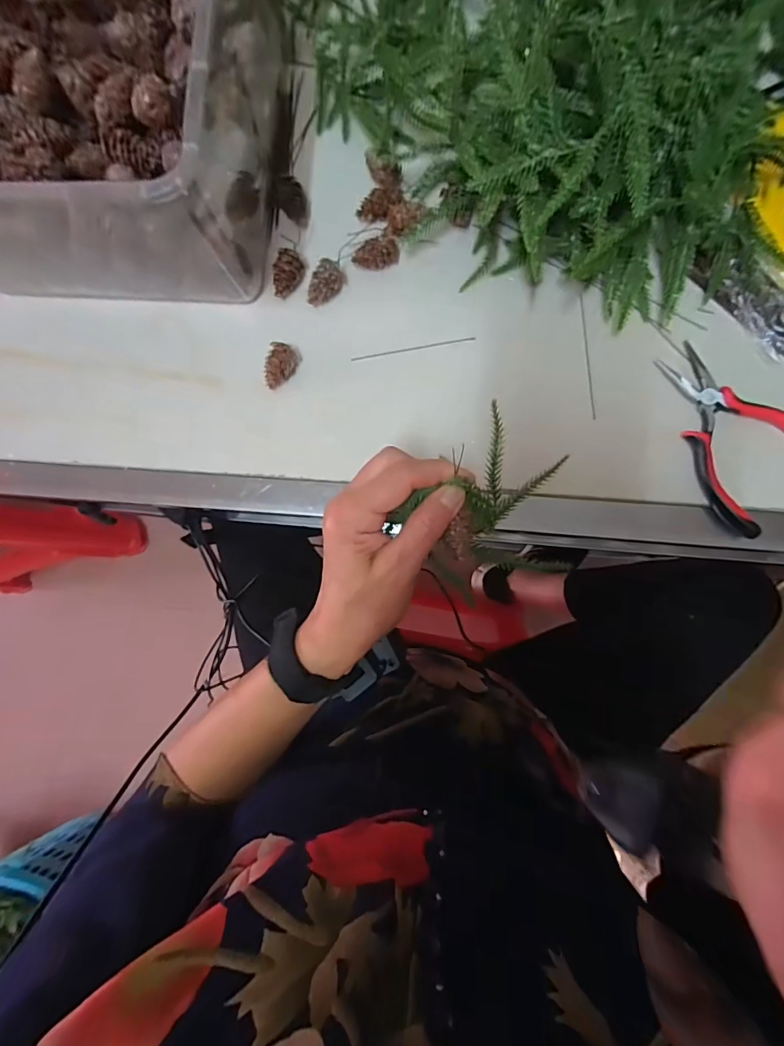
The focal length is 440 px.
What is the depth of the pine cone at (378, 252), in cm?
35.5
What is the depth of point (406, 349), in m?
0.356
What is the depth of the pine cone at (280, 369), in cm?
35.7
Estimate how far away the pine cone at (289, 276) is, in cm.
36.0
